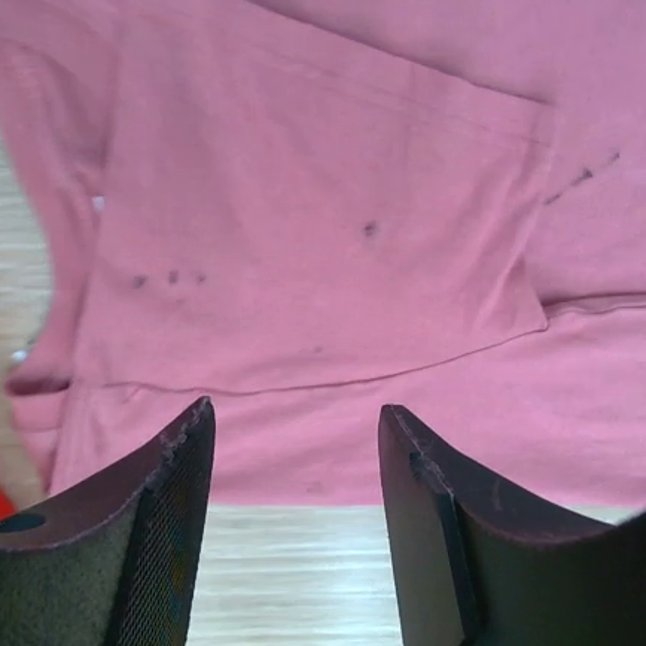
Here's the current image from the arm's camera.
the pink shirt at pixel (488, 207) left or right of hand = right
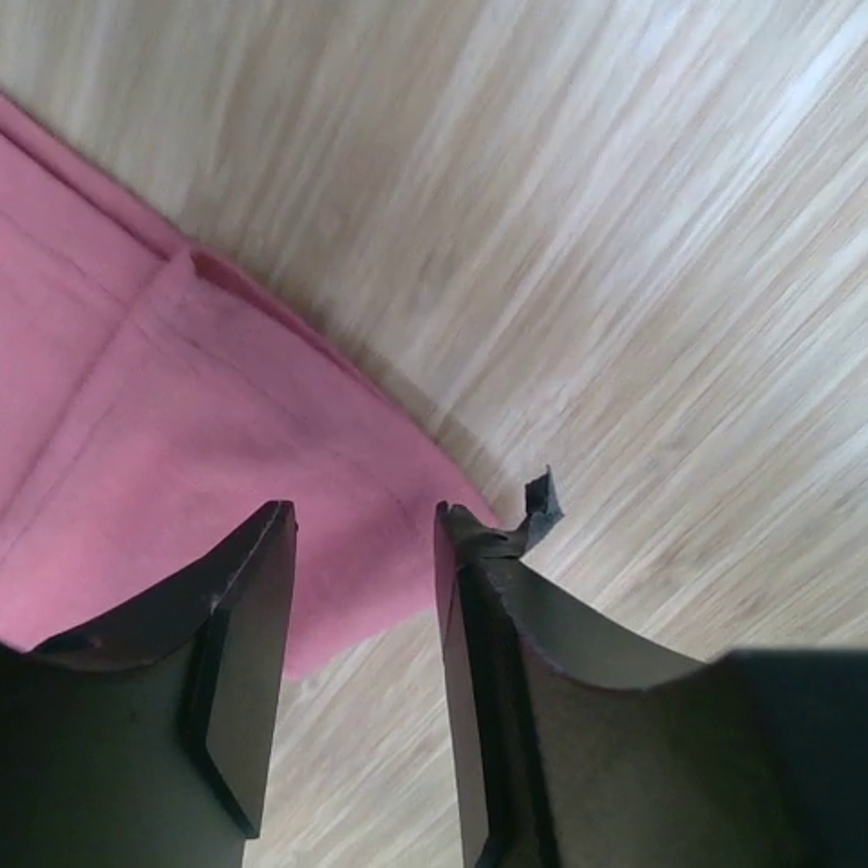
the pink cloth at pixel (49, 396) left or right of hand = left
